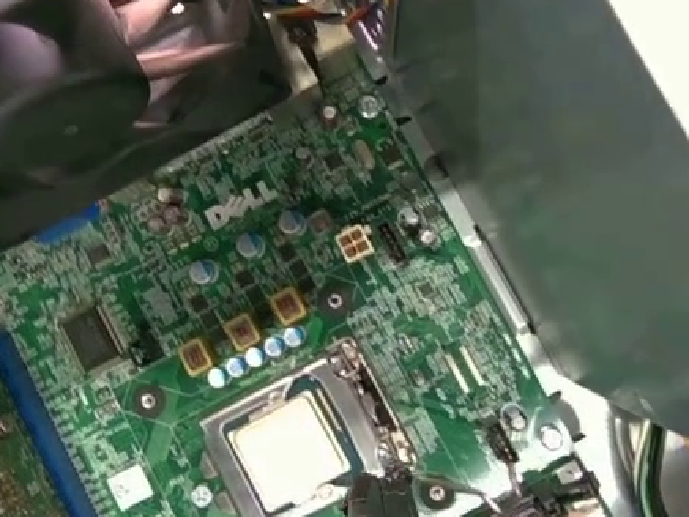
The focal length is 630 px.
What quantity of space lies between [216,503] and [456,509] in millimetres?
83

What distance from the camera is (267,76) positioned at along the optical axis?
0.158 meters

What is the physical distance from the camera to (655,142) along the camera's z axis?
88 mm

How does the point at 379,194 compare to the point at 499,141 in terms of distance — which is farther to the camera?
the point at 379,194

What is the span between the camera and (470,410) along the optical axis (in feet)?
0.719

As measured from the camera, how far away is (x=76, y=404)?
0.731 ft

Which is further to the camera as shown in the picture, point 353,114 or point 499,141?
point 353,114

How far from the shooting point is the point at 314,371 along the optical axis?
217 millimetres

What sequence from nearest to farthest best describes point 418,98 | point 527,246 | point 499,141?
point 499,141 < point 527,246 < point 418,98

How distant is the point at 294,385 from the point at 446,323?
0.057 metres

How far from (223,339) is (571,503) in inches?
5.07

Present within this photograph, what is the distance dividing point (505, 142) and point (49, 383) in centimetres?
17.8

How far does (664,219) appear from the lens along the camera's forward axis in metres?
0.097

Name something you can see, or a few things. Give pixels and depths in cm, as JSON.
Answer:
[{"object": "grey metal box", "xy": [595, 171], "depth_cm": 11.2}, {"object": "black fan", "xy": [41, 62], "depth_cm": 11.1}]

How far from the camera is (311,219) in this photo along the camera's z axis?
0.721ft

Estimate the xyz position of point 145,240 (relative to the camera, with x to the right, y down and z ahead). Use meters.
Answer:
(-0.072, -0.007, 0.225)

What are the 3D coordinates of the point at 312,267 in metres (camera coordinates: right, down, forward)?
(-0.011, 0.003, 0.223)

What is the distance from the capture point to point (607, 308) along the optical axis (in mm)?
143
